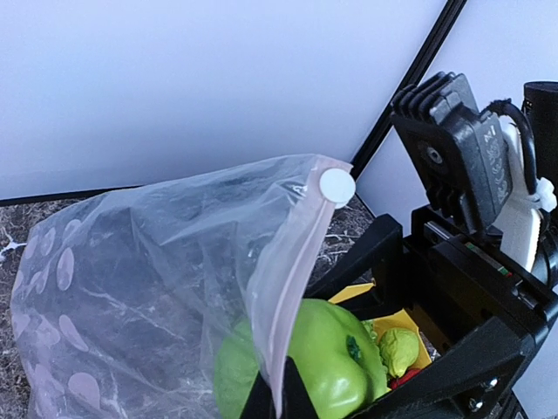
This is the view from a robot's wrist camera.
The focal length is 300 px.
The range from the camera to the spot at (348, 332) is 11.5 centimeters.
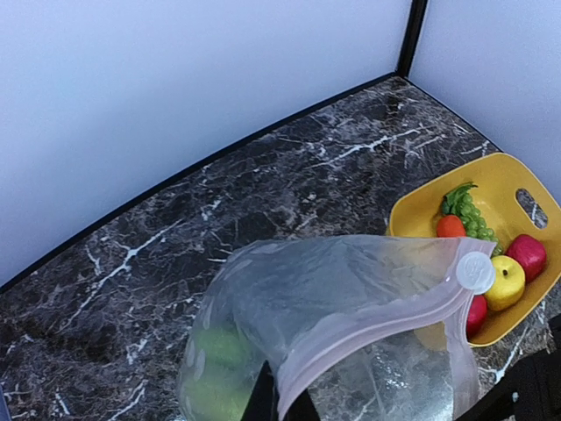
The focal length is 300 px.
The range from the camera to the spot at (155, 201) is 49.9 centimeters.
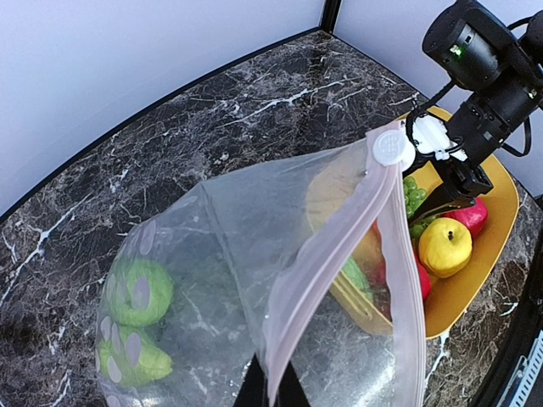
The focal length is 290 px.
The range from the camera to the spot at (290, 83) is 52.7 centimeters.
